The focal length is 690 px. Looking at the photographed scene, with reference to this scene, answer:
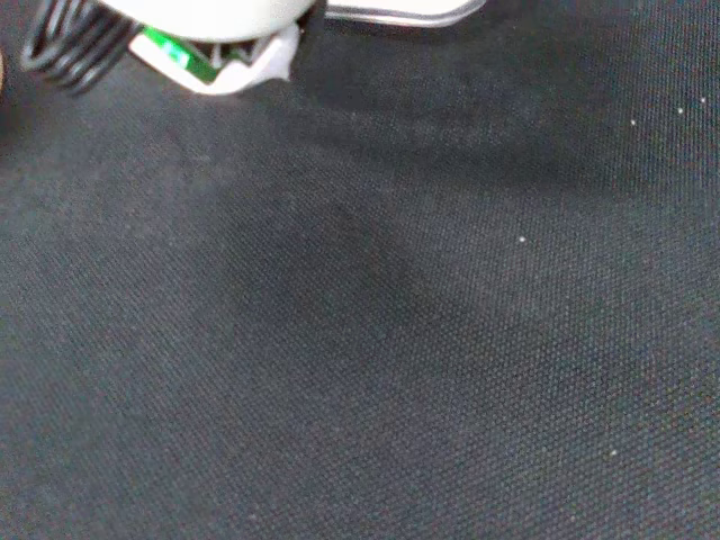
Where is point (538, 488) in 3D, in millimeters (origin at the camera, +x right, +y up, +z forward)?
(24, -31, 97)

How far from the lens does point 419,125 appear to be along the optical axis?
13.3 centimetres

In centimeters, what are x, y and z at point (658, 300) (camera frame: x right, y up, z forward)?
(4.7, -0.5, 10.9)

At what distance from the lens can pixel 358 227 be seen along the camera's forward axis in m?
0.123

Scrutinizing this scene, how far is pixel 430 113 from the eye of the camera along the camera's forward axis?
13.5 centimetres

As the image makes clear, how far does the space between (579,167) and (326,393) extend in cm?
6.1

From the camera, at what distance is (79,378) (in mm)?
113

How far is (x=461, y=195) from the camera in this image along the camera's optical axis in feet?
0.406

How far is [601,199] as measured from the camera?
0.395 feet

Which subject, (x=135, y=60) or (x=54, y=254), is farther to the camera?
(x=135, y=60)

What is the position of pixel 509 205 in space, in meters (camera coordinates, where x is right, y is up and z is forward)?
(0.026, 0.012, 0.122)

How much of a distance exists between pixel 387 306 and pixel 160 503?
46 millimetres

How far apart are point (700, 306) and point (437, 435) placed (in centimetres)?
4.6

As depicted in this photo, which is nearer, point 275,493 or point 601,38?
point 275,493

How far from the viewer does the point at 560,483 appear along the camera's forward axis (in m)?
0.097

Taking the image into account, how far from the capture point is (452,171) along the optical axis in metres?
0.127

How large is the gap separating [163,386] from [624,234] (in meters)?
0.080

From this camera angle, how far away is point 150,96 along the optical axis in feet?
0.477

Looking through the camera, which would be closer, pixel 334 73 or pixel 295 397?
pixel 295 397

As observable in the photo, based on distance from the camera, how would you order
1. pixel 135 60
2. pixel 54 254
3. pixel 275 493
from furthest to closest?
1. pixel 135 60
2. pixel 54 254
3. pixel 275 493

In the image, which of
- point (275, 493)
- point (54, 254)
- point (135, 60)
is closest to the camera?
point (275, 493)

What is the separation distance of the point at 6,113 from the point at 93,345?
0.064 meters

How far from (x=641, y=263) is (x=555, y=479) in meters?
0.039
